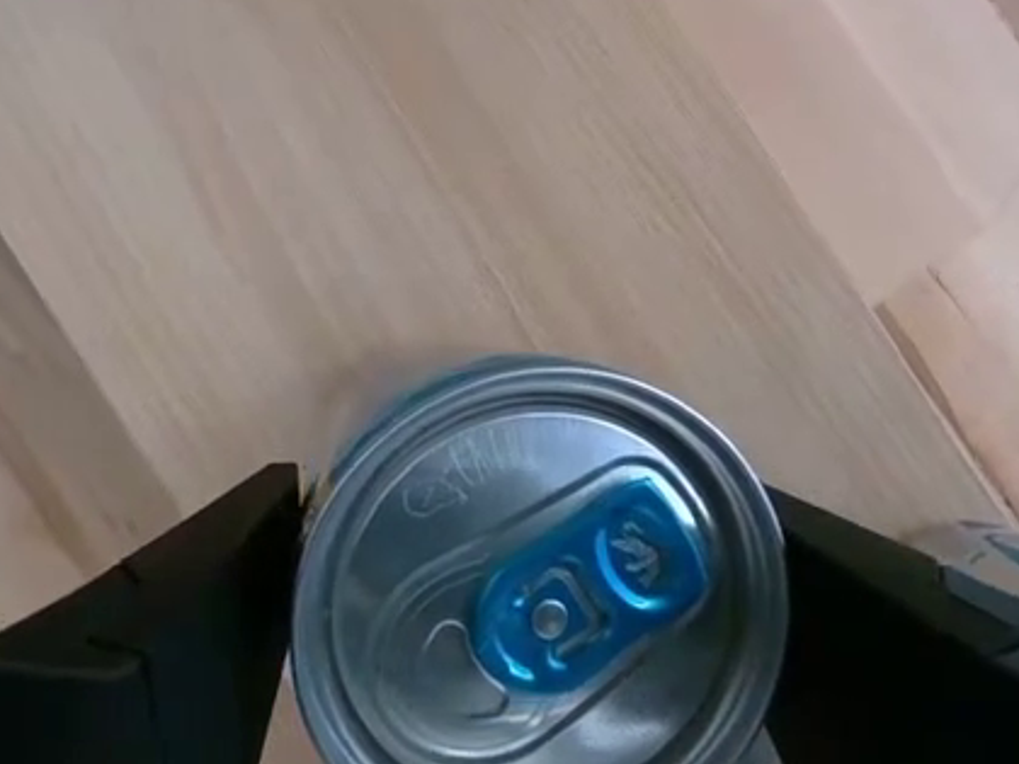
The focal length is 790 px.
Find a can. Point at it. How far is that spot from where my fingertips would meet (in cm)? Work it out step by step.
Where the fingertips would meet: at (522, 496), depth ≈ 10.9 cm
Can: at (532, 457), depth ≈ 8.7 cm
Ahead = object depth - fingertip depth = 8.7 - 10.9 = -2.2 cm
Right of the fingertips ≈ -0.1 cm
Down from the fingertips ≈ -0.8 cm
Distance = √(ahead² + right² + down²) = √((-2.2)² + (-0.1)² + (-0.8)²) = 2.3 cm
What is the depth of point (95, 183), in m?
0.228
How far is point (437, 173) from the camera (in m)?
0.225
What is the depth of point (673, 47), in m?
0.221
